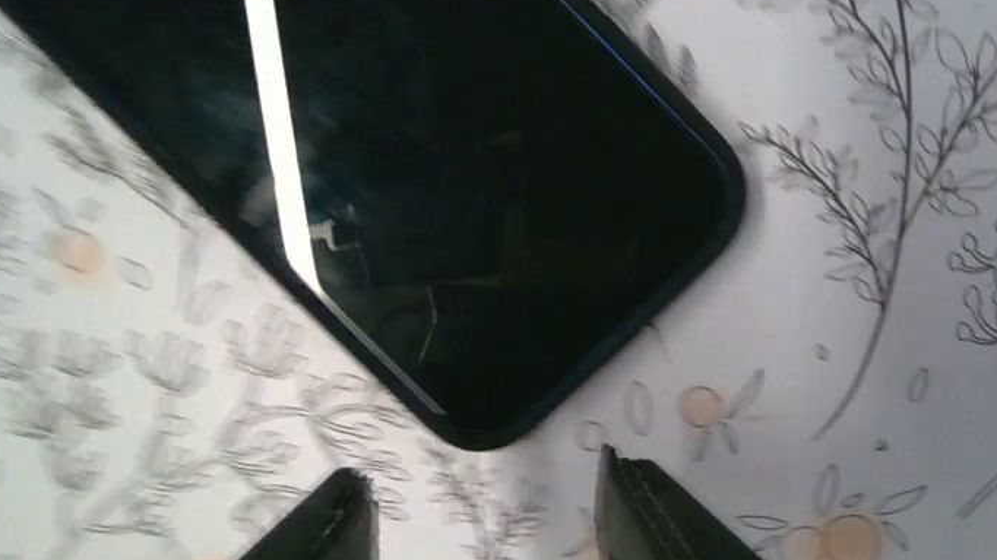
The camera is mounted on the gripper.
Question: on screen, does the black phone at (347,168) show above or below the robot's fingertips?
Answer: above

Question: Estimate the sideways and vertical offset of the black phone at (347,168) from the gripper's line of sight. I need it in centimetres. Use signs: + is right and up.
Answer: (-3.0, 3.9)

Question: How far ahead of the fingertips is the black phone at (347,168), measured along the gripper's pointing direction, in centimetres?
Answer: 4.5

